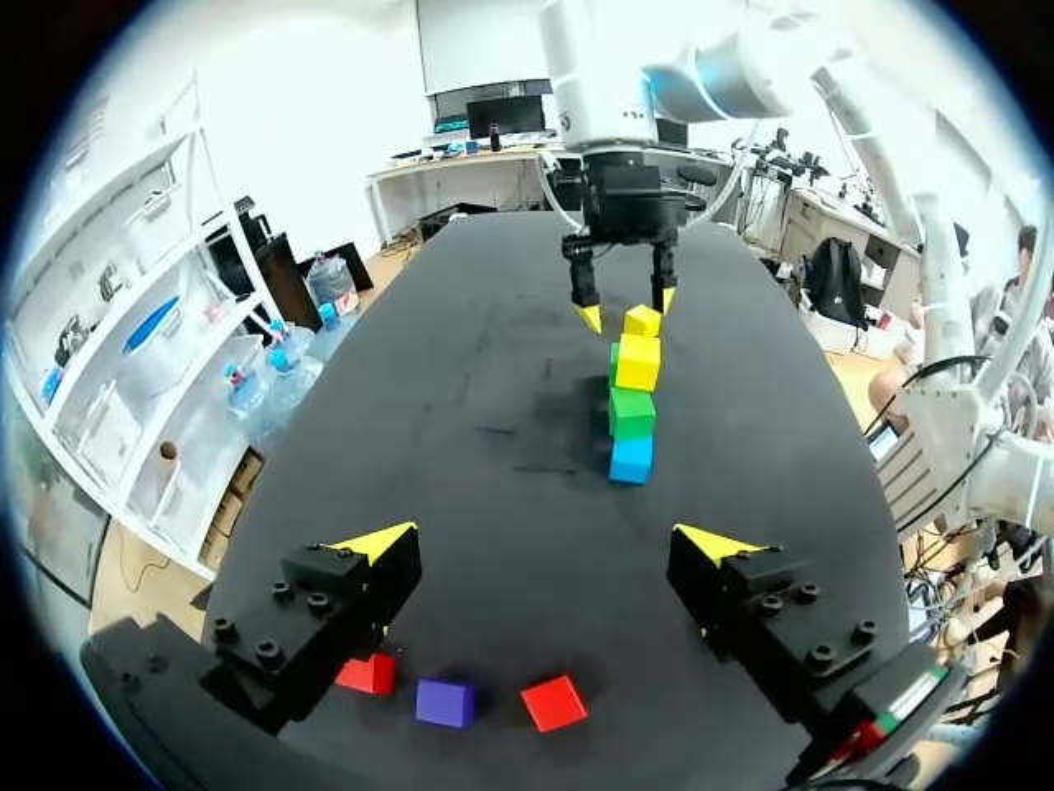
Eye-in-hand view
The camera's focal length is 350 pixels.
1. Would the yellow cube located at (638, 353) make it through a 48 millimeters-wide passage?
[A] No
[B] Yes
B
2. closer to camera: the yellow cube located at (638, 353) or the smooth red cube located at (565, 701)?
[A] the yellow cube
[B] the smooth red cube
B
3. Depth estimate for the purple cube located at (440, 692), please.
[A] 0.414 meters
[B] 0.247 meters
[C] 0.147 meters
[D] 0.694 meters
C
